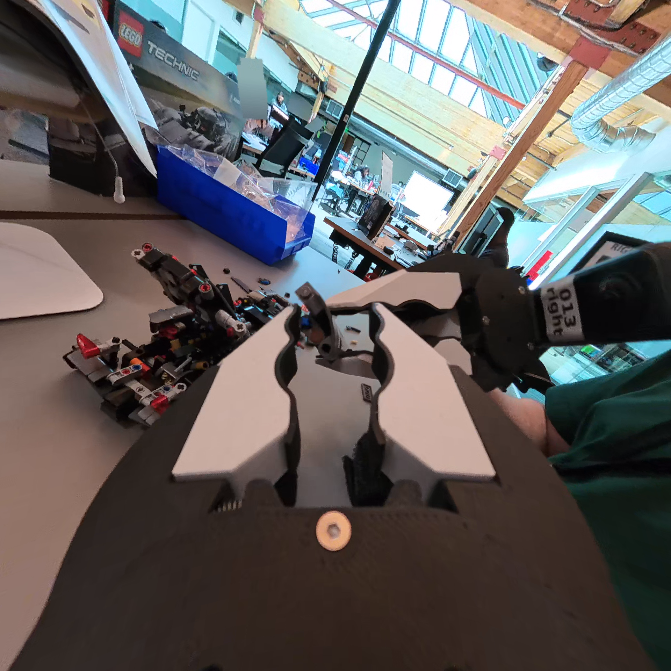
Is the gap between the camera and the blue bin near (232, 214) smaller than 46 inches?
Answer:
yes
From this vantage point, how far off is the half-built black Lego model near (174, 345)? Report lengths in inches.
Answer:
10.1
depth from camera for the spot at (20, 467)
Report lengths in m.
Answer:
0.172
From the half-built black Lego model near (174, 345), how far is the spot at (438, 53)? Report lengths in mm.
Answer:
6904
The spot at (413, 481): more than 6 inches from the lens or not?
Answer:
no
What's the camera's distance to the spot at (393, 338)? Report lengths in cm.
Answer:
10.6
